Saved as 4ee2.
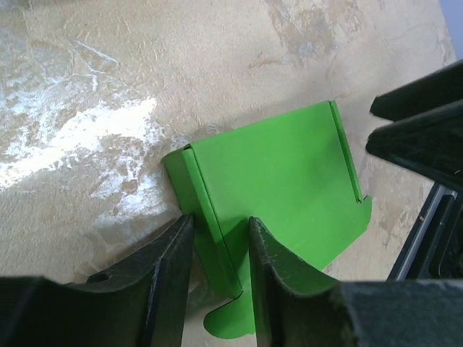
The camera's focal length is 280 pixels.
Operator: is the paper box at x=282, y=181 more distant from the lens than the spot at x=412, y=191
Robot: no
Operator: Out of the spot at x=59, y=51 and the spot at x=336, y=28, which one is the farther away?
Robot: the spot at x=336, y=28
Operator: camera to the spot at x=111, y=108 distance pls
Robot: 140 mm
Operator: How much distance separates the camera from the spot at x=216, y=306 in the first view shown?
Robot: 163 mm
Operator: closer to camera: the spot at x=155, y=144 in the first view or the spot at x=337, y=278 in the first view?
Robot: the spot at x=155, y=144 in the first view
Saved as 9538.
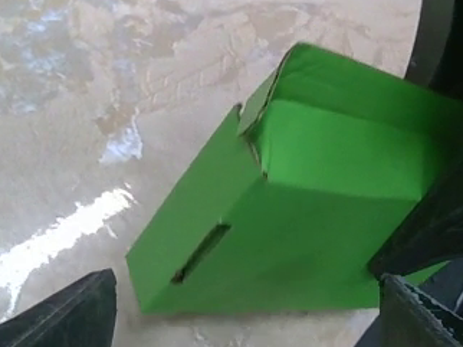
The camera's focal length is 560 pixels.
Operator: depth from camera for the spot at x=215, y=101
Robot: 289 mm
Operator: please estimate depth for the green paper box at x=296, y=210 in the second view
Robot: 160 mm
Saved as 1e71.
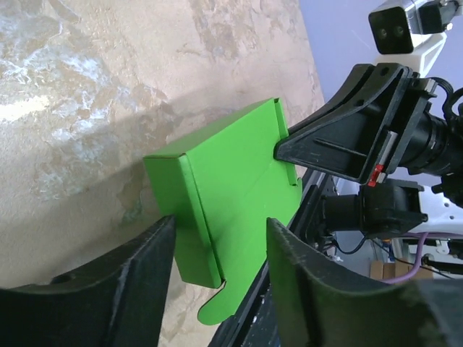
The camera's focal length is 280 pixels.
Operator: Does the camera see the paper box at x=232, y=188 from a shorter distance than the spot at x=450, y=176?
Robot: yes
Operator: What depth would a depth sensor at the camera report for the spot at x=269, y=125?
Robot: 216 mm
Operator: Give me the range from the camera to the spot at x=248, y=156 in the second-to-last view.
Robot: 150 mm
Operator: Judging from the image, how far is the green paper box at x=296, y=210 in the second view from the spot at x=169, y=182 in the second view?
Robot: 108 mm
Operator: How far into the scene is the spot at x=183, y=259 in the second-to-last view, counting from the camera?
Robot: 170 mm
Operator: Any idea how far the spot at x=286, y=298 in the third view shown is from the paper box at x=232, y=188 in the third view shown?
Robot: 89 mm
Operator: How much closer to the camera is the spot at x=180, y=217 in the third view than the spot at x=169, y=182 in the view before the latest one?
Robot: 110 mm
